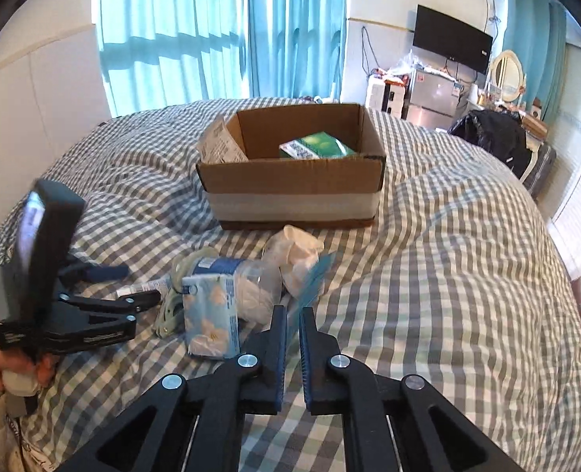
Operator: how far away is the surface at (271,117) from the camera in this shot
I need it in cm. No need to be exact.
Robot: Somewhere near 39 centimeters.
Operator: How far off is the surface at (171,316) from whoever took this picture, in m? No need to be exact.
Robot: It's 0.22 meters away.
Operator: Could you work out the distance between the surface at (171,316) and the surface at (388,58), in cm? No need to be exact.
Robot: 232 centimeters or so.
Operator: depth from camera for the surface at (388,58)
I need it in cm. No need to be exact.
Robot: Close to 156 centimeters.
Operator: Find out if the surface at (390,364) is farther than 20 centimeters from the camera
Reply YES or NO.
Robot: NO
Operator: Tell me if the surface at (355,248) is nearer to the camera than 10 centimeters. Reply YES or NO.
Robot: NO
